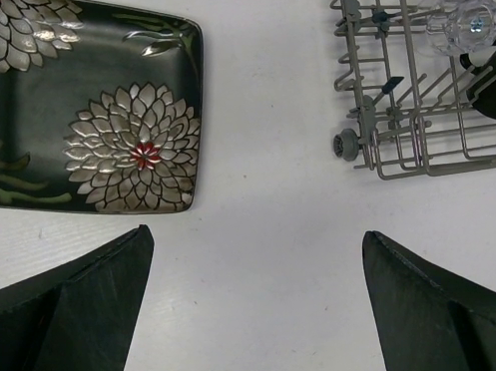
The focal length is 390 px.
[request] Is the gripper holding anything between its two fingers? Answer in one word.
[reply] No
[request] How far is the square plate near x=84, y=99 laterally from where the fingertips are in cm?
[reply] left 17.5 centimeters
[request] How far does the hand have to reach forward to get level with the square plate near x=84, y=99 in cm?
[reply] 21.8 centimeters
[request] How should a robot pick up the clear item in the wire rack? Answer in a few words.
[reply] Gently, avoiding the rack's wires.
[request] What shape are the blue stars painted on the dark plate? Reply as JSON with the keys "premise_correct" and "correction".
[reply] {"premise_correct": false, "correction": "The dark plate is decorated with pale flowers, not blue stars."}
